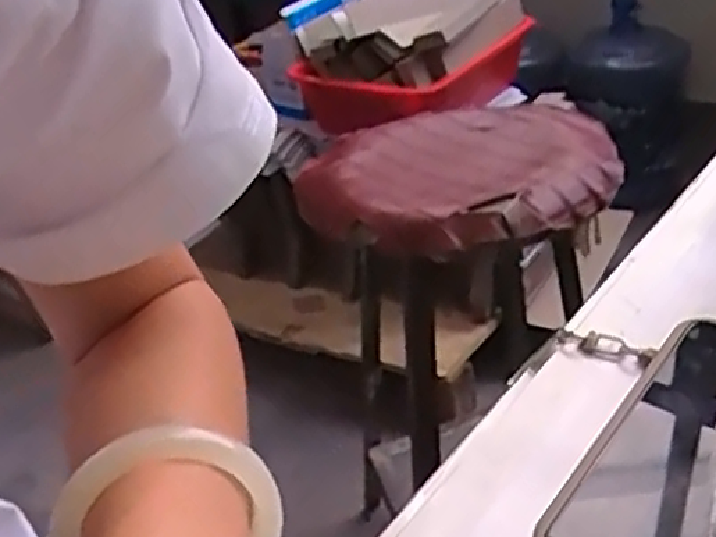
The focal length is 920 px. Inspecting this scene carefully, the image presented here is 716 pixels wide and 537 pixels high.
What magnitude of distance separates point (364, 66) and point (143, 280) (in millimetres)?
1190

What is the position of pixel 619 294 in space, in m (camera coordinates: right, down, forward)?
(0.185, 0.018, 0.647)

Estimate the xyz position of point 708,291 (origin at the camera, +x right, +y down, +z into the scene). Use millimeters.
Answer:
(224, 15, 582)

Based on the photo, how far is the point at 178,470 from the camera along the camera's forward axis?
0.903 ft

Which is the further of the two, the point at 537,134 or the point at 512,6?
the point at 512,6

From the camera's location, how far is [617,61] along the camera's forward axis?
1965mm

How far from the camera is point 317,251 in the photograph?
178.7 cm

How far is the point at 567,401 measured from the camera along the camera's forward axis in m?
0.466

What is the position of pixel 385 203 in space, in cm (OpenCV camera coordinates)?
(2.9, -6.7, 95.7)

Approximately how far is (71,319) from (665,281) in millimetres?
399

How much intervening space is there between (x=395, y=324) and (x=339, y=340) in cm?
36.3

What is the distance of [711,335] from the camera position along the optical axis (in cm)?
41.5

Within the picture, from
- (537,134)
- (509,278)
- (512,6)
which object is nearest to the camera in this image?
(537,134)

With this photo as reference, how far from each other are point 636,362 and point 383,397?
0.869 m

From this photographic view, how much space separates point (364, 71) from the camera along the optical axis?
60.07 inches

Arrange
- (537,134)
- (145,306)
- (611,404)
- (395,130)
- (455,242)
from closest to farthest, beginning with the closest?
(145,306) < (611,404) < (455,242) < (537,134) < (395,130)

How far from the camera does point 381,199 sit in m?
0.968

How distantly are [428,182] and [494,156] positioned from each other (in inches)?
3.90

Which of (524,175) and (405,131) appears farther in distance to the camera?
(405,131)

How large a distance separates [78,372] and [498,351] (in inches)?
43.81

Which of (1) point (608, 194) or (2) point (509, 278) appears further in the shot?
(2) point (509, 278)

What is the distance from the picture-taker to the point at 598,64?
199.9 cm

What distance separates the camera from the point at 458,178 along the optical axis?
1003 mm
